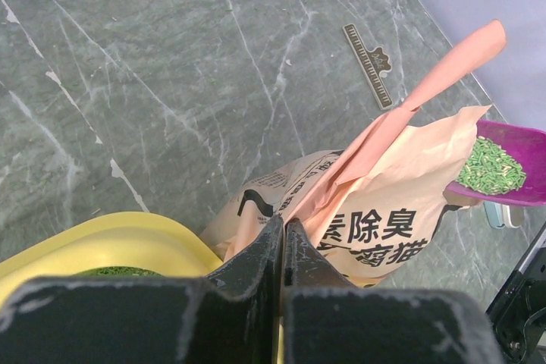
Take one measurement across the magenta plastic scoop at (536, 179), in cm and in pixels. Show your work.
Physical size ~ 5.6 cm
Edges: (532, 206), (544, 132)
Apparent size = sqrt((544 - 532)**2 + (206 - 132)**2) = 75 px
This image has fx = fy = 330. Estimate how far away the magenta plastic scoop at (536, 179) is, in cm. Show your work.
Distance = focal length * physical size / apparent size = 330 * 5.6 / 75 = 24.6 cm
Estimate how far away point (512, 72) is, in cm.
61.5
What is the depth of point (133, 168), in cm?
34.1
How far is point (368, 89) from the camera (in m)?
0.501
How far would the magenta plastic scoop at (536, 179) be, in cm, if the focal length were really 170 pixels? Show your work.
Distance = focal length * physical size / apparent size = 170 * 5.6 / 75 = 12.7 cm
